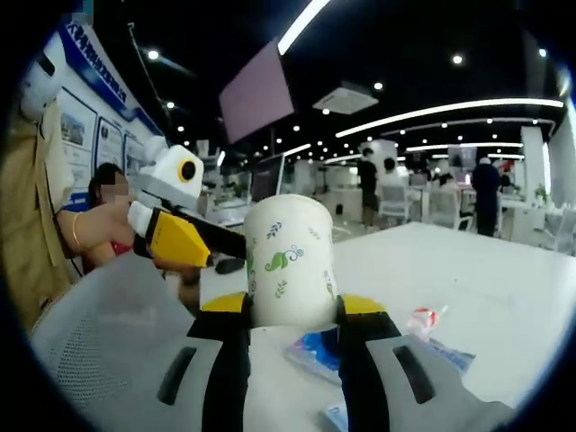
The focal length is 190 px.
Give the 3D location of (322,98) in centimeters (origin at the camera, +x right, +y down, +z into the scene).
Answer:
(51.7, -196.9, 287.4)

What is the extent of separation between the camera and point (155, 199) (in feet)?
0.505

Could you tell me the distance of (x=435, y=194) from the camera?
6.667ft

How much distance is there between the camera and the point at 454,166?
221.5cm

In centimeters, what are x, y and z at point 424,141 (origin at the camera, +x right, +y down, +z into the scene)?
(407.8, -217.8, 461.1)

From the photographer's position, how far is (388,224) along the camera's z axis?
3.097 m

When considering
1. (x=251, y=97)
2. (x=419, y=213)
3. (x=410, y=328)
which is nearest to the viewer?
(x=410, y=328)

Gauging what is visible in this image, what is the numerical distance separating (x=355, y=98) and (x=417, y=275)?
325.7 centimetres

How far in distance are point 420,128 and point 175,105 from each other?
5.929m

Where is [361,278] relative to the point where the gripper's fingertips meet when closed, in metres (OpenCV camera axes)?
(0.176, 0.127, 0.350)

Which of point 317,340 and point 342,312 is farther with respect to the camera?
point 317,340

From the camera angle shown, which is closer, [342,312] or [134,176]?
[342,312]

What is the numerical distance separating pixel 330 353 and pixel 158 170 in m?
0.318

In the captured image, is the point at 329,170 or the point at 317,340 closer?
the point at 317,340

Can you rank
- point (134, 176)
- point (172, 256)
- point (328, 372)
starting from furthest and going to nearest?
point (328, 372) > point (134, 176) > point (172, 256)

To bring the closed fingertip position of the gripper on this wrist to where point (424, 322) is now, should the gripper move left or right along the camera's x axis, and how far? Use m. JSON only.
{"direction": "right", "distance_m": 0.194}

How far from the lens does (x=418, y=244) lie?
0.672m

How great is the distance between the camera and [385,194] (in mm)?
2693

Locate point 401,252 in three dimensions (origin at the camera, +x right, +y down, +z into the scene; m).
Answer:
(0.403, 0.150, 0.615)

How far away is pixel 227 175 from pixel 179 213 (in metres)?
4.712

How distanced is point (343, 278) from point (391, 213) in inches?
102.62

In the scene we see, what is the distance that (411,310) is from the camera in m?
0.301

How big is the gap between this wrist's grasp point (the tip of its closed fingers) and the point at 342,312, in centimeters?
4.3

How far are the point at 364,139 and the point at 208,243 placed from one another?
5.843 metres

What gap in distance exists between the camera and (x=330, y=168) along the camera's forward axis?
17.470 feet

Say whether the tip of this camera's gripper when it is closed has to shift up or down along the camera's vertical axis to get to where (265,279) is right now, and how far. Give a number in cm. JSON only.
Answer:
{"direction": "up", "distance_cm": 1.9}

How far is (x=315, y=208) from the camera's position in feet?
0.418
